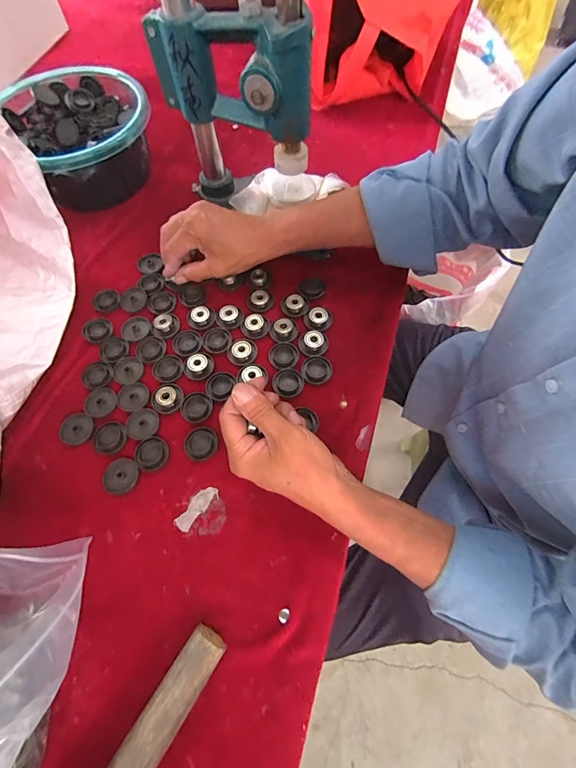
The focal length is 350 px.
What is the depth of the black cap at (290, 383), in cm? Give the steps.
Edges: (271, 383), (304, 383)
Physical size ≈ 3.5 cm
Size in pixels = 304 − 271 = 33 px
Distance from the camera = focal length × physical size / size in pixels = 350 × 3.5 / 33 = 37.1 cm
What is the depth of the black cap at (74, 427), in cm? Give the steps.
Edges: (59, 430), (94, 430)
Physical size ≈ 3.5 cm
Size in pixels = 94 − 59 = 35 px
Distance from the camera = focal length × physical size / size in pixels = 350 × 3.5 / 35 = 35.0 cm
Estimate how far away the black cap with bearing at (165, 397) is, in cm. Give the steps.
Edges: (151, 399), (183, 399)
Physical size ≈ 3.4 cm
Size in pixels = 183 − 151 = 32 px
Distance from the camera = focal length × physical size / size in pixels = 350 × 3.4 / 32 = 37.2 cm
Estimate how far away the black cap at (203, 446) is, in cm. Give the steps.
Edges: (184, 444), (218, 444)
Physical size ≈ 3.4 cm
Size in pixels = 218 − 184 = 34 px
Distance from the camera = focal length × physical size / size in pixels = 350 × 3.4 / 34 = 35.0 cm
